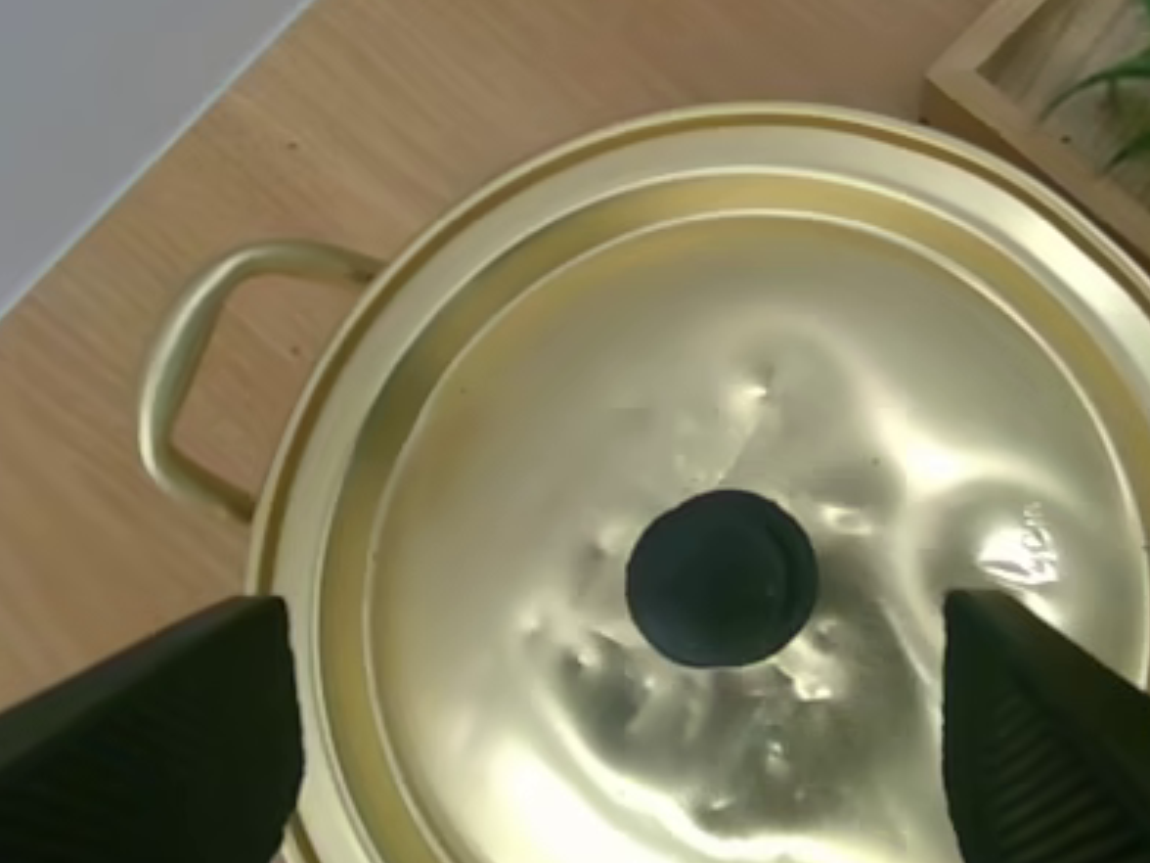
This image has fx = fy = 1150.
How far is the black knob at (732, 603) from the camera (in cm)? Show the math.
True size: about 2.6 cm
Endpoints: (683, 505), (760, 658)
Size in the image = sqrt((760 - 683)^2 + (658 - 505)^2) = 171 px
Depth = focal length * true size / size in the image = 1150 * 2.6 / 171 = 17.5 cm
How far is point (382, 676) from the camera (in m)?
0.20
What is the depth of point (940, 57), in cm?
25.5
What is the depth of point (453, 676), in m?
0.20
